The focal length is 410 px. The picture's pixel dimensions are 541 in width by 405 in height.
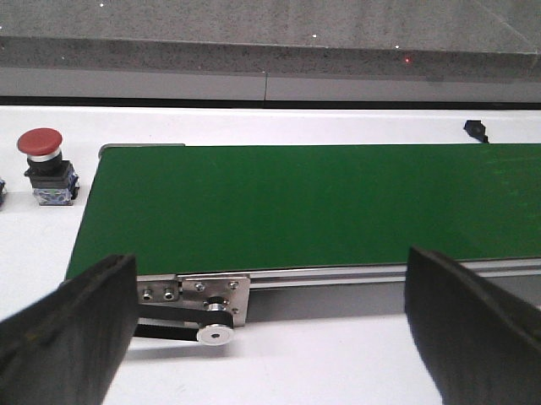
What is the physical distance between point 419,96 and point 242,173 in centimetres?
36.5

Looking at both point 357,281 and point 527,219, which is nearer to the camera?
point 357,281

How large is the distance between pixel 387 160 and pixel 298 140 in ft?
0.518

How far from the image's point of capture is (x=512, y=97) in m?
0.640

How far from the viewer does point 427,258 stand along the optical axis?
102 mm

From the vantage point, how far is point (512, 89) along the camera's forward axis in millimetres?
629

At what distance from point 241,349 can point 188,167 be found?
16.6 cm

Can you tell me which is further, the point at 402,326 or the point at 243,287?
the point at 402,326

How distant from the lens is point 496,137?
587mm

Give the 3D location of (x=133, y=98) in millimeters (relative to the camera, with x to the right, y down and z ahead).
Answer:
(-191, -119, 580)

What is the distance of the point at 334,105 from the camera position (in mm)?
618

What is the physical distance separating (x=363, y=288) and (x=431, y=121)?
1.071 ft

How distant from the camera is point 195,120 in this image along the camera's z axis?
22.19 inches

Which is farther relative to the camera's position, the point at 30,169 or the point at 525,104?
the point at 525,104

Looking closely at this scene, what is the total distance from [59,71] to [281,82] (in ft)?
0.951

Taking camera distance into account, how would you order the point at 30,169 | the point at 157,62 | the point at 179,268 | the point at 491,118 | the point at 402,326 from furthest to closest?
the point at 491,118, the point at 157,62, the point at 30,169, the point at 402,326, the point at 179,268

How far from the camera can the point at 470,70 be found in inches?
22.93

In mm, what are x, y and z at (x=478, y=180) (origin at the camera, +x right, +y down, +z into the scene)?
(200, -4, 402)

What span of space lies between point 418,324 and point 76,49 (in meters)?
0.533

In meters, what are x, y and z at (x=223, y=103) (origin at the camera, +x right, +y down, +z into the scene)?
(-0.070, -0.118, 0.609)

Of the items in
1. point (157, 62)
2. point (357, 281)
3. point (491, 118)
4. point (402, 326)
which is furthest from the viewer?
point (491, 118)

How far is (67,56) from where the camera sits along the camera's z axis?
52.1 centimetres

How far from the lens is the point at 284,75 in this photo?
22.59 inches
